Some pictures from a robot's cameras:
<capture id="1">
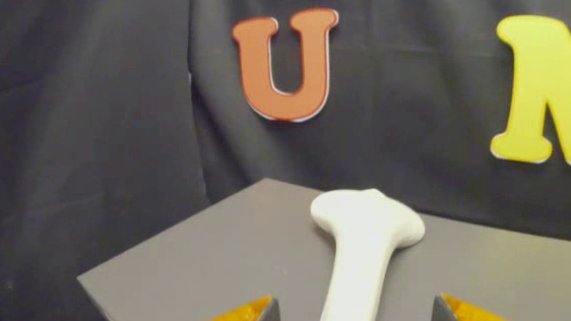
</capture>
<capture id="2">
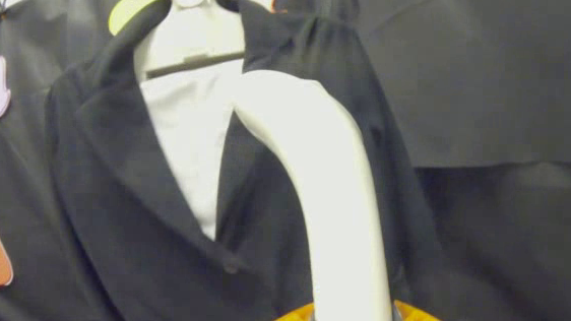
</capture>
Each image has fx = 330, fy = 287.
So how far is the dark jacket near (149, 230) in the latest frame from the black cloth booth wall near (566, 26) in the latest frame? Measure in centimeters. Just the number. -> 55.5
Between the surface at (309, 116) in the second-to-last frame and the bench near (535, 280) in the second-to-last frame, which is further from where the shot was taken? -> surface at (309, 116) in the second-to-last frame
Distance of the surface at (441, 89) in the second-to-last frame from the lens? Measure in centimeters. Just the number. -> 52.9
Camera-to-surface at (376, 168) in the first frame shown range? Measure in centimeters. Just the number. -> 65.8
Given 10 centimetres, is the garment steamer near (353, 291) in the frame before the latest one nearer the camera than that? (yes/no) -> no
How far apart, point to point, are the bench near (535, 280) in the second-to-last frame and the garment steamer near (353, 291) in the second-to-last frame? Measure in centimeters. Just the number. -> 17.6
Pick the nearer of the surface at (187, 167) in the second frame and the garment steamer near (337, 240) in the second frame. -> garment steamer near (337, 240) in the second frame
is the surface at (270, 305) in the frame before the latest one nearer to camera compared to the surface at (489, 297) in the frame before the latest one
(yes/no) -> yes
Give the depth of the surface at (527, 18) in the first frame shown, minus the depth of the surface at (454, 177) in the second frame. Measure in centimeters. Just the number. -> -17.9
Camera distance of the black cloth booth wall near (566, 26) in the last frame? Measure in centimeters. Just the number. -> 27.0
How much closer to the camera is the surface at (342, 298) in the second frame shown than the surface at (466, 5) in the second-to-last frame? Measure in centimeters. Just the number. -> 33.8
